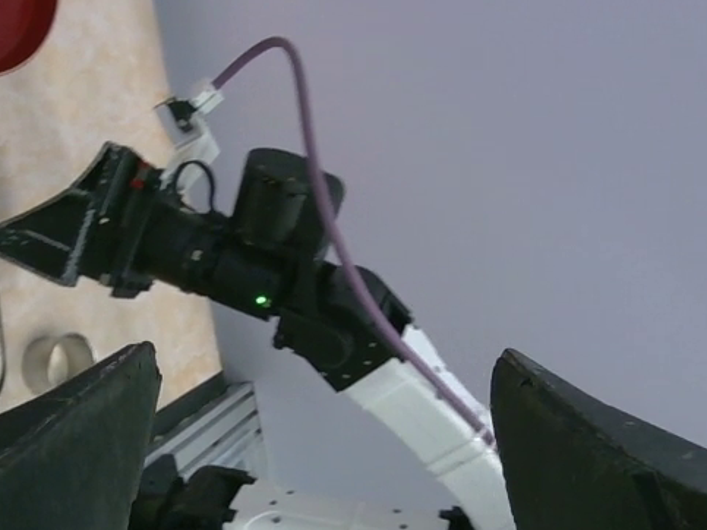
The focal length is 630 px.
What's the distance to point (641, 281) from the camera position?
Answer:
73.3 centimetres
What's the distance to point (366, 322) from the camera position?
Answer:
42.7 centimetres
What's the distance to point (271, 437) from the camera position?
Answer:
93.2 centimetres
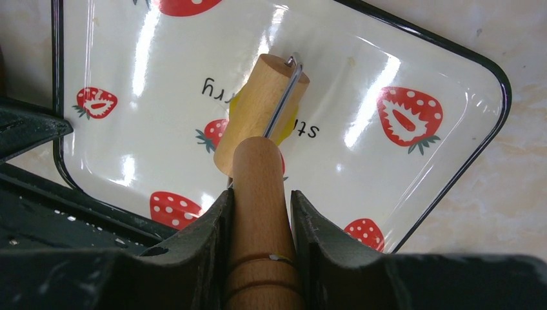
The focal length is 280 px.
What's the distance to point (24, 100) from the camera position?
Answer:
26.7 centimetres
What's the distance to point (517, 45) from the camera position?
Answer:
19.5 centimetres
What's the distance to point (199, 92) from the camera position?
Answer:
23.9 centimetres
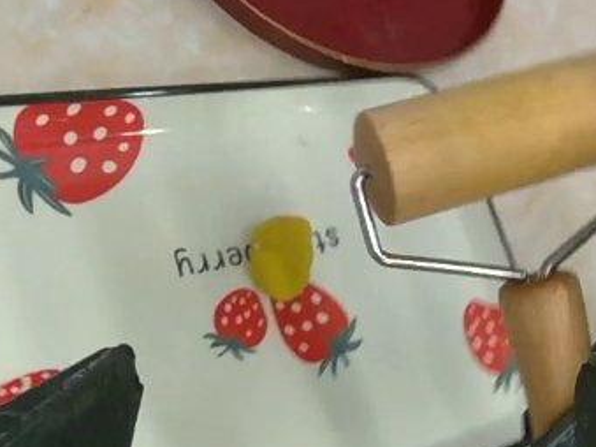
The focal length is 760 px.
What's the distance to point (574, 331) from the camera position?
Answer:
24.8 centimetres
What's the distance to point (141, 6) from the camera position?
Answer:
48.8 centimetres
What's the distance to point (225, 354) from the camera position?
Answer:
42.0 centimetres
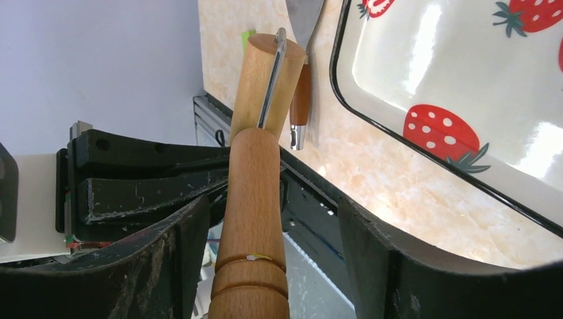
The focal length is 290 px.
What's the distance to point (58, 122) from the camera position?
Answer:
58.5 centimetres
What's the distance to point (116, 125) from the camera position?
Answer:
65.6 centimetres
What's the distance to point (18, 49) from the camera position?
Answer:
50.0 centimetres
